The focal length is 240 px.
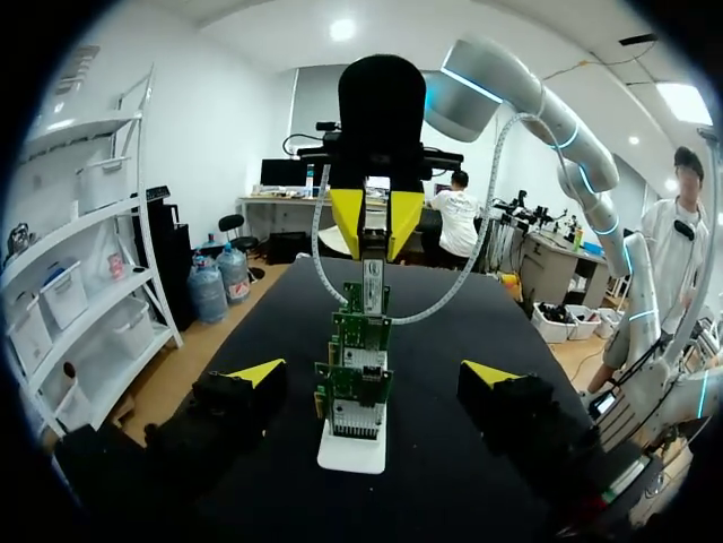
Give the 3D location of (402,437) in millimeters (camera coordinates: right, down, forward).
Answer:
(40, 210, 259)

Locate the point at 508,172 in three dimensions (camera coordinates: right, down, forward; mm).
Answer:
(1830, -1393, 2586)

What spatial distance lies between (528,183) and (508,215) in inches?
44.74

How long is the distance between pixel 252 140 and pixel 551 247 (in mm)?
3330

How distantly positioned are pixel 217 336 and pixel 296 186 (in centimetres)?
207.1

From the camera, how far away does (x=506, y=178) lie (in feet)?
8.607

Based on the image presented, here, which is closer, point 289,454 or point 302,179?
point 289,454

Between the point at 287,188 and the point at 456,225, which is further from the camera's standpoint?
the point at 287,188

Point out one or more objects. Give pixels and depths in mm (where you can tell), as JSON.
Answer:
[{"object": "silver optical module", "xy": [373, 282]}, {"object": "boards", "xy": [359, 386], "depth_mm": 189}]

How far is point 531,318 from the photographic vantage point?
1716 mm

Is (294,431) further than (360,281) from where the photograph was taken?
No

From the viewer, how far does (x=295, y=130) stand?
2696 millimetres

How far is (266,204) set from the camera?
9.594ft

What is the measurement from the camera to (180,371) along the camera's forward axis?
0.993 meters

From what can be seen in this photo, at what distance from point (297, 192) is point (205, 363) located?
6.888ft

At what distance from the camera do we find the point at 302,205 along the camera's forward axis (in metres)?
2.974

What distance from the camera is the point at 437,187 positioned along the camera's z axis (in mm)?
2649

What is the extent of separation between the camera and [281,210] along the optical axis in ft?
9.926
